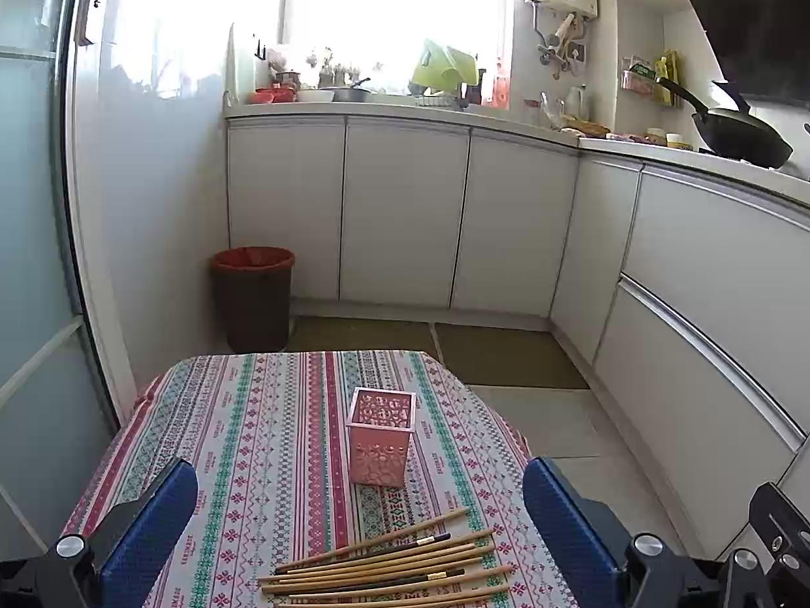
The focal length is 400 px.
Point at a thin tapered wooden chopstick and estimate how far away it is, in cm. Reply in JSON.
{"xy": [458, 511], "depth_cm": 45.3}
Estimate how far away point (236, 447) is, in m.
0.539
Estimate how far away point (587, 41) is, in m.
1.255
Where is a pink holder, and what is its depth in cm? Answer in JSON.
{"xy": [393, 429], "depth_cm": 44.3}
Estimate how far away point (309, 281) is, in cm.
142.2
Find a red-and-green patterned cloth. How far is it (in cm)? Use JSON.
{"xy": [258, 423], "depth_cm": 58.9}
